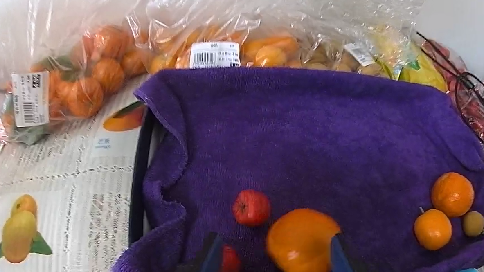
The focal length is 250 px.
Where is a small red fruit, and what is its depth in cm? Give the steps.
Location: (252, 208)
Edge pixels: (232, 207), (270, 207)
Apparent span = 270 − 232 = 38 px
Actual span ≈ 2.5 cm
Depth = focal length × actual span / apparent span = 250 × 2.5 / 38 = 16.4 cm
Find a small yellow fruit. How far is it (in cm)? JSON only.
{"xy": [472, 221], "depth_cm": 18.9}
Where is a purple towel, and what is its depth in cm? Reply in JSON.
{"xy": [359, 149], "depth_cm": 23.0}
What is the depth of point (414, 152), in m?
0.243
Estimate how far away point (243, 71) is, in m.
0.215
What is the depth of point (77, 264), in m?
0.132
